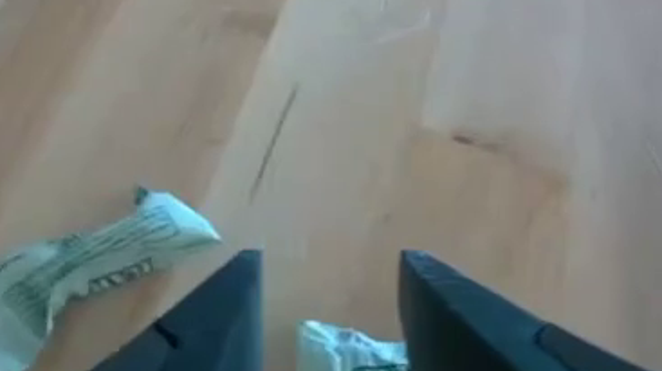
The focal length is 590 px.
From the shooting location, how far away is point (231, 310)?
7.8 cm

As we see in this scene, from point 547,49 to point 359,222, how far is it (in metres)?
0.081

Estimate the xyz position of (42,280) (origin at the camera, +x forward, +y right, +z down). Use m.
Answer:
(0.120, -0.061, 0.020)

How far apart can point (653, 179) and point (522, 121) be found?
0.037 metres

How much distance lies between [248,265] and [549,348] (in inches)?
1.88

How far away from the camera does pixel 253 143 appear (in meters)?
0.149

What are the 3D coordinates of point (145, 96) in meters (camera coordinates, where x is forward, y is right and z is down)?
(0.150, -0.048, -0.023)

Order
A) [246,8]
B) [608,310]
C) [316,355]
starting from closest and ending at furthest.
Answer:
[316,355] → [608,310] → [246,8]

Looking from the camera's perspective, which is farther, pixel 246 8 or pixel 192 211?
pixel 246 8

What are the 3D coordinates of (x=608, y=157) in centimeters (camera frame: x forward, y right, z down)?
(16.3, 7.4, -0.8)

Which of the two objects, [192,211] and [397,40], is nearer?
[192,211]

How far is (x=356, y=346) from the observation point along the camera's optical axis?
0.122 m

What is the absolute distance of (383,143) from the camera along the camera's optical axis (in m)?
0.154

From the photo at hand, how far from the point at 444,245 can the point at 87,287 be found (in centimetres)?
8.2

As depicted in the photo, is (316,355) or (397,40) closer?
(316,355)

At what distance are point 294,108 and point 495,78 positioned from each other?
5.8 centimetres

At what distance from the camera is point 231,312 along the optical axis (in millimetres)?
78

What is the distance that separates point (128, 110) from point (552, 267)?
11.2cm

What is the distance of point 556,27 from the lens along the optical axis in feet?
0.594

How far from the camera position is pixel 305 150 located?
0.150m

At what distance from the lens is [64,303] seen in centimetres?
12.0

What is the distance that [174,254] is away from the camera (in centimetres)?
13.3

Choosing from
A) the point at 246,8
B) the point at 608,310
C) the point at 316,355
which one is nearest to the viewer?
the point at 316,355
